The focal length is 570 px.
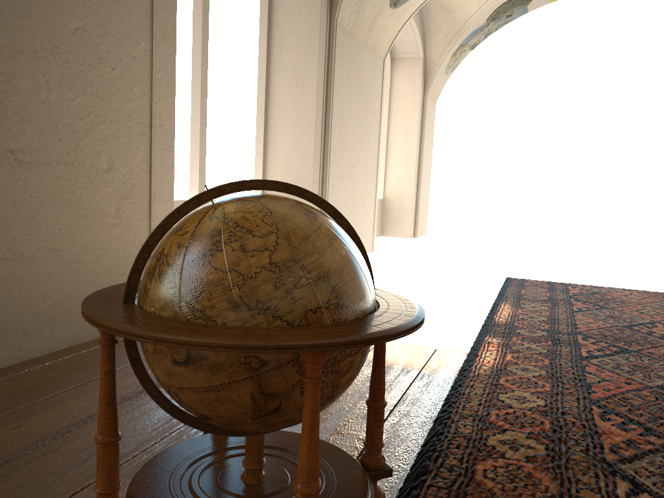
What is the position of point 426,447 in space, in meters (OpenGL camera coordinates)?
(0.53, -1.03, -3.18)

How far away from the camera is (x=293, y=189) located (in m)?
2.23

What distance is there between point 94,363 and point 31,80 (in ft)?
7.01

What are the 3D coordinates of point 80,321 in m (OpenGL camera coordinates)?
(-2.12, -0.51, -4.86)

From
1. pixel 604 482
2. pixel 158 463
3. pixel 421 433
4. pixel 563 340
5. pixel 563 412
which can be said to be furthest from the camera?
pixel 563 340

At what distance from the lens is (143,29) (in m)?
5.26

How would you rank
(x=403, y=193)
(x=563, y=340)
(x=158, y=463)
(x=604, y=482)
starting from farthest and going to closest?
(x=403, y=193) → (x=563, y=340) → (x=604, y=482) → (x=158, y=463)

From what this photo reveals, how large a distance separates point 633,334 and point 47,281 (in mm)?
5690

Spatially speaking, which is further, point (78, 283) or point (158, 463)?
point (78, 283)

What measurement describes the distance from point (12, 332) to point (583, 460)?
392 cm

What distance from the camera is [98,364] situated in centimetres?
436

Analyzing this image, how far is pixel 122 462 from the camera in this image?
289 centimetres

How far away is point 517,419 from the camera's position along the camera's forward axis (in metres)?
3.65

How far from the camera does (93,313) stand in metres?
1.87

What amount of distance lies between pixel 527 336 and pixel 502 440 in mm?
2720

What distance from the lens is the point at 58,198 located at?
14.8 ft

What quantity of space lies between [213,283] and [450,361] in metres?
3.47

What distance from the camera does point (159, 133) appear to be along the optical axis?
5751 mm

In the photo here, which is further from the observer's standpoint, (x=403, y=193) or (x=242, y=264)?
(x=403, y=193)

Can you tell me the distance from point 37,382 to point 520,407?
10.7ft

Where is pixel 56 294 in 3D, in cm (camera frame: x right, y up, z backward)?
(-220, -27, -459)

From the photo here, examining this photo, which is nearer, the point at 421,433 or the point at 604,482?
the point at 604,482

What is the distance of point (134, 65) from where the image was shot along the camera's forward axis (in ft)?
17.0
